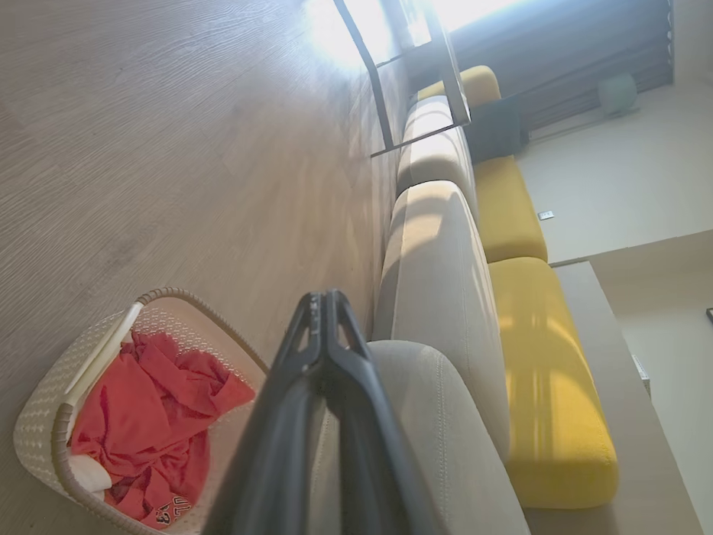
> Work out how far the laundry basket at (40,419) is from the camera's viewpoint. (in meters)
0.31 m from the camera.
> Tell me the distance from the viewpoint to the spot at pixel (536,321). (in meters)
That's 1.71 m.
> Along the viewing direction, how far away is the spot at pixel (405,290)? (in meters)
Looks like 1.30 m.
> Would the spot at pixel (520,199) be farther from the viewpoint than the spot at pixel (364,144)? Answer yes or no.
Yes
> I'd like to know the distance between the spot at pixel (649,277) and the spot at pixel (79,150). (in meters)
roughly 3.16 m
